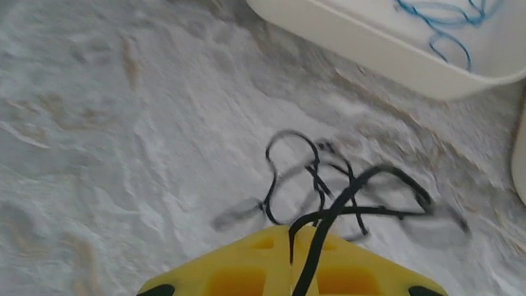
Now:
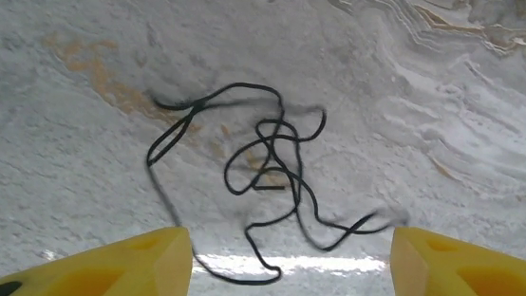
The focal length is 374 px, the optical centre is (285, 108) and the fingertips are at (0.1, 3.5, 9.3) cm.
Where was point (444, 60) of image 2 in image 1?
[525, 278]
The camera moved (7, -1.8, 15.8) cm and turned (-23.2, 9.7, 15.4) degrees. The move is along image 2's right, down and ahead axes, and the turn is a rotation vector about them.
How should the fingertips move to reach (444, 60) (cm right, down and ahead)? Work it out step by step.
In image 1: (525, 278)
Lens distortion: small
Without the rotation = (525, 278) rotated by (23.2, -9.7, -15.4) degrees = (445, 60)
Disparity in x = 445 - 444 = 1 px, too small to triangulate
Depth ≈ 19.7 cm
Right of the camera = (x - centre x) × depth / focal length = (444 - 285) × 19.7 / 374 = 8.4 cm
Down from the camera = (y - centre y) × depth / focal length = (60 - 108) × 19.7 / 374 = -2.5 cm
Offset = (right, down, depth) - fingertips = (8.4, -2.5, 19.7) - (0.1, 3.5, 9.3) = (8.3, -6.0, 10.4) cm
Between the fingers? no
